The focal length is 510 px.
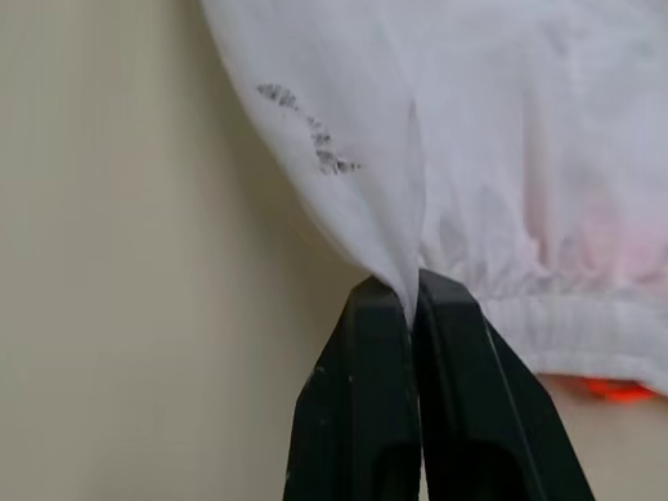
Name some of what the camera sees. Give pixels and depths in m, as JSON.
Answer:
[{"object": "gathered waistband", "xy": [614, 331], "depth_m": 0.123}]

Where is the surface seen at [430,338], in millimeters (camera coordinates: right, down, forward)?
(14, 12, 71)

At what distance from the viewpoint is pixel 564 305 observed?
12.0 cm

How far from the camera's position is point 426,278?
81 millimetres

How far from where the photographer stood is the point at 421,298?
3.08 inches

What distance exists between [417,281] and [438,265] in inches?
1.22

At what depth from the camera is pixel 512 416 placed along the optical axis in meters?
0.060

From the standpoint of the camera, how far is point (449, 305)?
0.242 ft

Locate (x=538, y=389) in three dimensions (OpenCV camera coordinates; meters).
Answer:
(0.026, 0.018, 0.065)

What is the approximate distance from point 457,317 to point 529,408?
0.015 m

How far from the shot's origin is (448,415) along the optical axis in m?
0.062

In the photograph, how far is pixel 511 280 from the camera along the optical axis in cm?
11.6

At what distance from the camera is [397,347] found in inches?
2.67
